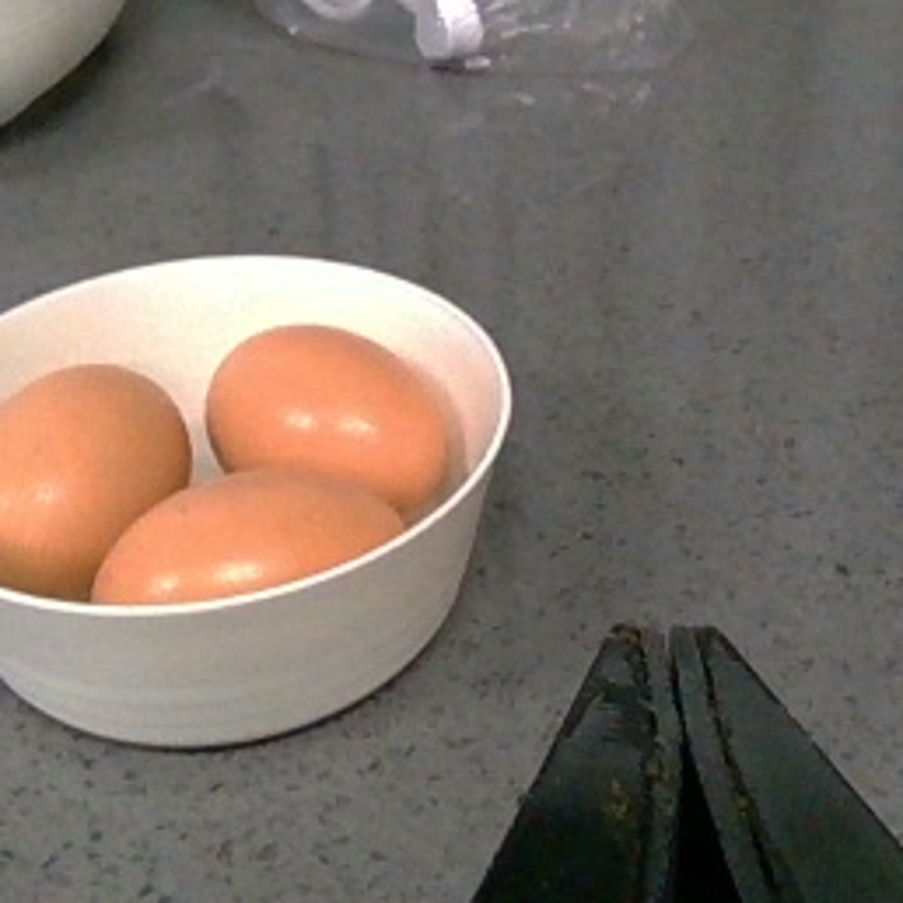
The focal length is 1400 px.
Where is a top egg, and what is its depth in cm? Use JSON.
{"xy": [309, 397], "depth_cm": 27.5}
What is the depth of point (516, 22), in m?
0.539
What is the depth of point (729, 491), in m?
0.314
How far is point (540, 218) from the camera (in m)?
0.438
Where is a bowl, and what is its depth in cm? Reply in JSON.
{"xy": [229, 670], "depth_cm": 22.6}
